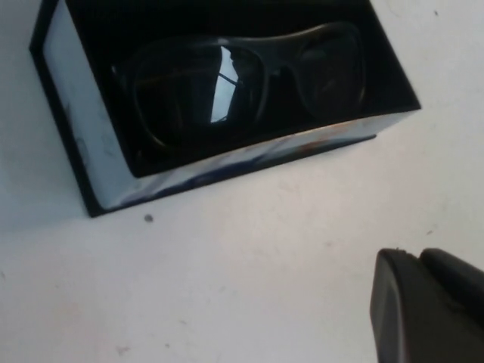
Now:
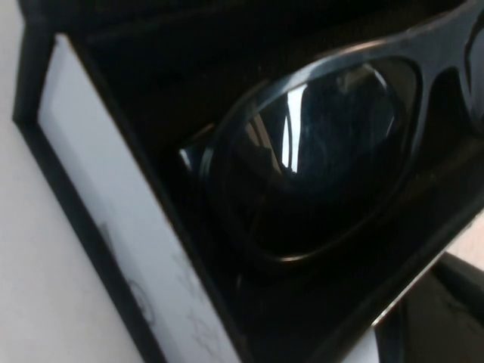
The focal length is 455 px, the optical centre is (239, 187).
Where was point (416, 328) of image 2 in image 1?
on the gripper
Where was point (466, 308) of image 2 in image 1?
on the gripper
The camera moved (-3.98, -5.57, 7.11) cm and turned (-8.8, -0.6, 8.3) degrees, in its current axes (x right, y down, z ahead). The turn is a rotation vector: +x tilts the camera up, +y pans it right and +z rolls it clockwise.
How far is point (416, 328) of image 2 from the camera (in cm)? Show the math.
In image 1: it moves with the camera, so can't triangulate
Depth ≈ 7.5 cm
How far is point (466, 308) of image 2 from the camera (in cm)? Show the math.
In image 1: it moves with the camera, so can't triangulate
Depth ≈ 8.4 cm
